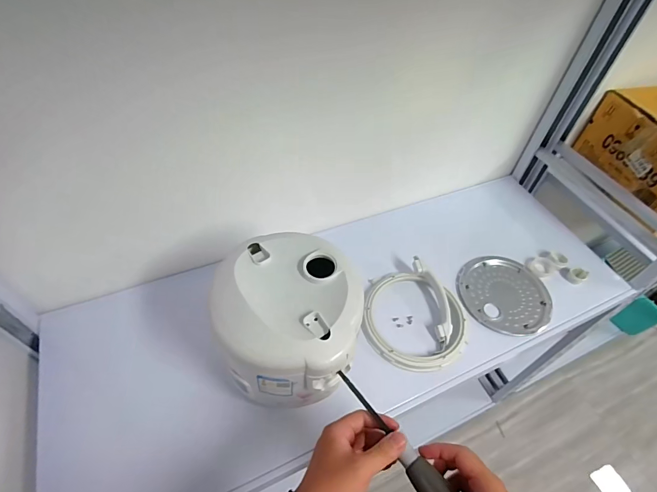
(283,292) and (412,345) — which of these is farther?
(412,345)

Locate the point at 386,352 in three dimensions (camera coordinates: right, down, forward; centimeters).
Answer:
(10.3, 18.7, 64.6)

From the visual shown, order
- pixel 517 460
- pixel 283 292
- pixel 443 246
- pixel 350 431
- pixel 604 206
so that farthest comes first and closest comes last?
pixel 517 460
pixel 443 246
pixel 604 206
pixel 283 292
pixel 350 431

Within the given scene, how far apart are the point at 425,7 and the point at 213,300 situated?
2.281 feet

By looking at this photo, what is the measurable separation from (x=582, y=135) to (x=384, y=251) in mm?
677

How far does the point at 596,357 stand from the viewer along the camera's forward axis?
5.765 feet

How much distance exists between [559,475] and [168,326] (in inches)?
63.09

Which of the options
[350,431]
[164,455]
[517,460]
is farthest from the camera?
[517,460]

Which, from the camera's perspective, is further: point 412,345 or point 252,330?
point 412,345

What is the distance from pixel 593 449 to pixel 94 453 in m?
1.921

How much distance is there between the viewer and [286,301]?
475 mm

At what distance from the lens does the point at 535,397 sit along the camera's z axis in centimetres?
162.5

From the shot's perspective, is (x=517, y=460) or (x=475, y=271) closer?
(x=475, y=271)

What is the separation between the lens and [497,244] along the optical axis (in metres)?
1.094

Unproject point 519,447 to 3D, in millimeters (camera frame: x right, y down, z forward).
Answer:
(793, 834, 1489)

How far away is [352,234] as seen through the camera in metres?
1.268

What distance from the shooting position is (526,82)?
791mm

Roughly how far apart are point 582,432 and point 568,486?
29.1 centimetres

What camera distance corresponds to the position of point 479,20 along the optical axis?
0.717m

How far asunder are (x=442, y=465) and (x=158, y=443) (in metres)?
0.443

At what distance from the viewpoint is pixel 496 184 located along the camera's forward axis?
41.49 inches

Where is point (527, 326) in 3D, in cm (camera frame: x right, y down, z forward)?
(39.1, 15.7, 70.2)

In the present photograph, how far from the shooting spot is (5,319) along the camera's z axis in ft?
2.126
